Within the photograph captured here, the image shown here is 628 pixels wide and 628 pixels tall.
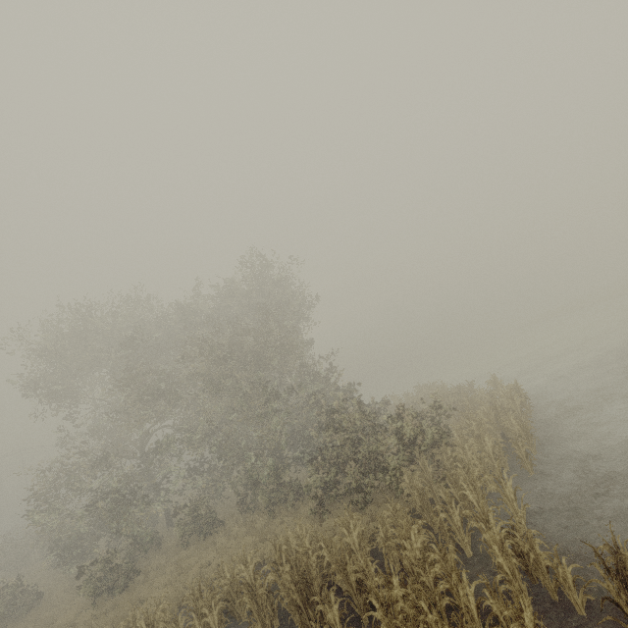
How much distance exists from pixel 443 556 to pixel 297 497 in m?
10.9

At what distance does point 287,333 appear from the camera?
73.4 ft

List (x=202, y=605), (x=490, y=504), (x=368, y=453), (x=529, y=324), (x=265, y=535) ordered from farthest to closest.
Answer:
(x=529, y=324) > (x=265, y=535) > (x=368, y=453) > (x=490, y=504) > (x=202, y=605)

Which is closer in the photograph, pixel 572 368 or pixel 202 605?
pixel 202 605

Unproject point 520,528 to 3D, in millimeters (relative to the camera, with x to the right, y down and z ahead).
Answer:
(4949, 5137, 7523)

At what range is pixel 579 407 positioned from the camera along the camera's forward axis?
15.8 m

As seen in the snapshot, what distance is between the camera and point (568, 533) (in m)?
8.50

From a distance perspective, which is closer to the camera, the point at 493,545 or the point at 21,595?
the point at 493,545

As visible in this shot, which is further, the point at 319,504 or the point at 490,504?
the point at 319,504

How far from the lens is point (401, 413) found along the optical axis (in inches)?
567

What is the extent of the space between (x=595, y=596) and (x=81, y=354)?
2481 cm

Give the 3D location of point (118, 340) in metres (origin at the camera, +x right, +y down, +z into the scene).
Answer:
(-14.24, 1.96, 22.84)

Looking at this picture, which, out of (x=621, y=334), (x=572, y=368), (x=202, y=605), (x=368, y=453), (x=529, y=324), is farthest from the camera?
(x=529, y=324)

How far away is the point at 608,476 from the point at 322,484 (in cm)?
1074

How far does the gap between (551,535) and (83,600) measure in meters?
22.4

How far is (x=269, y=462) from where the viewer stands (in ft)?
54.2

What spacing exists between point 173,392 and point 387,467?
1269 centimetres

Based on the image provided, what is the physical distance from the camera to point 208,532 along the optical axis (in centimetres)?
1850

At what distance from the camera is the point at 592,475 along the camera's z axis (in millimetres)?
10422

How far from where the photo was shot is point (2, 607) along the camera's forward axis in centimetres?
1659

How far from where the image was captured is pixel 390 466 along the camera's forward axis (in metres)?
13.2

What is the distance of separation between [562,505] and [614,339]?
23700 millimetres

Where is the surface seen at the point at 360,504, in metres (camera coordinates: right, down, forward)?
(1.97, 8.07, 13.27)
